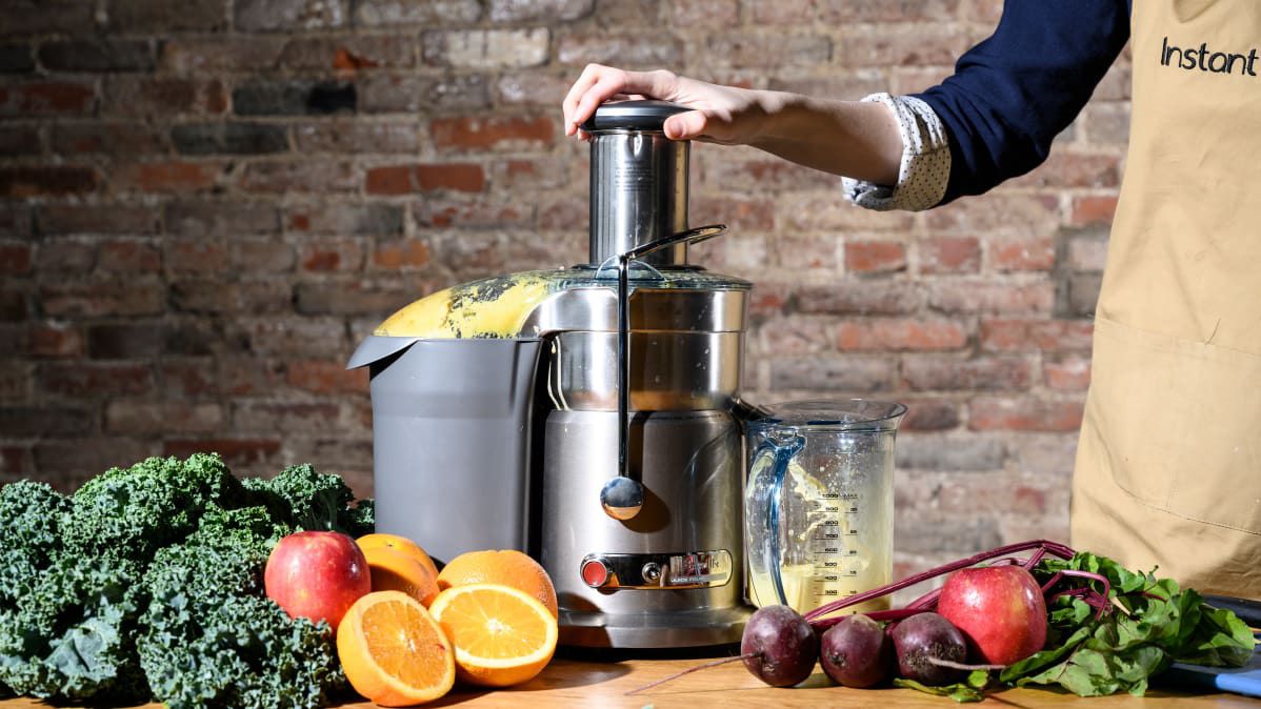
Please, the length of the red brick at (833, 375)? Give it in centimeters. Roughly 17.3 centimeters.
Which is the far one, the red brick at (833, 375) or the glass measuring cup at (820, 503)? The red brick lies farther out.
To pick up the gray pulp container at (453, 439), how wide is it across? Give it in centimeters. Something like 16.7 centimeters.
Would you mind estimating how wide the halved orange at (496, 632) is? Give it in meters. 0.075 meters or so.
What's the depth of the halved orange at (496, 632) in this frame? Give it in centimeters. Close to 135.8 centimeters.
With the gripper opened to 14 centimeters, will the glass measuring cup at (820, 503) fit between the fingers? Yes.
